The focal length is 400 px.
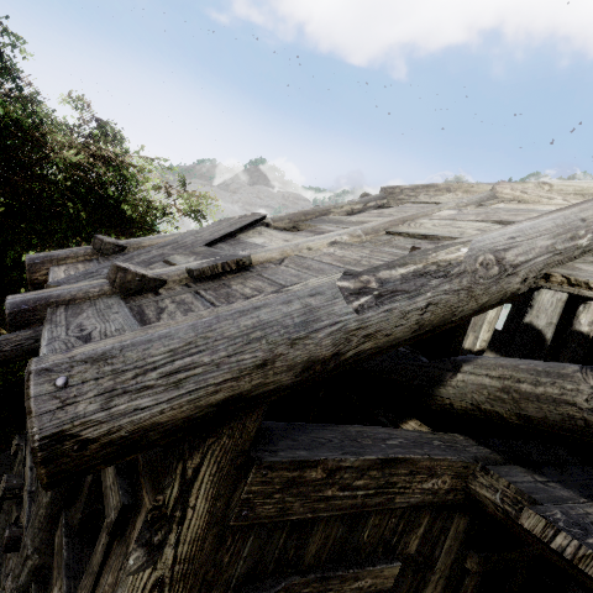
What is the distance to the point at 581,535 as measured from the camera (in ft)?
7.67

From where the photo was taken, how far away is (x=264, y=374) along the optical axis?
1.82 m

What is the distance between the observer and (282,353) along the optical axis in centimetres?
186

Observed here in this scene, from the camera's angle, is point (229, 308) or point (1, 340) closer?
point (229, 308)

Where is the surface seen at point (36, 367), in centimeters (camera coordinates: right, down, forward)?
(-105, 29, 153)

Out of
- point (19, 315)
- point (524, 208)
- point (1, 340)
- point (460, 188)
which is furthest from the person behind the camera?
point (460, 188)

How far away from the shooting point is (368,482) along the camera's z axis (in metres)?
2.51

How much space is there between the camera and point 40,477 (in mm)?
1428

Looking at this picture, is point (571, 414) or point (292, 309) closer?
point (292, 309)

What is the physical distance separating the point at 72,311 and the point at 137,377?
193cm

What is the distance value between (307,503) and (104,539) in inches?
59.9

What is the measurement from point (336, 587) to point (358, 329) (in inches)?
74.8

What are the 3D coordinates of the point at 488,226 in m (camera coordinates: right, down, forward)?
(1.98, -0.71, 4.21)

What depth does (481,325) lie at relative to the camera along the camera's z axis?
10776 mm

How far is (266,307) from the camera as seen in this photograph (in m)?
1.97

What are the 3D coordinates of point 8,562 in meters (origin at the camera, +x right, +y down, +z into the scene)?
(-3.99, 3.68, 5.14)

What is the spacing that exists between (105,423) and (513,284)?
8.28 ft

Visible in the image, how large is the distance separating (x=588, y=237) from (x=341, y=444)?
239 centimetres

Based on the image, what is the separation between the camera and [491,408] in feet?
10.2

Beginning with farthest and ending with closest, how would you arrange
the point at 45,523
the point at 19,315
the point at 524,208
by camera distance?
the point at 524,208 > the point at 45,523 > the point at 19,315

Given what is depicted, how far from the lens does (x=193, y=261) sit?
4197 mm

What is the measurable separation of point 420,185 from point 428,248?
17.0 ft

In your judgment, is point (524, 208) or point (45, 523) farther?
point (524, 208)
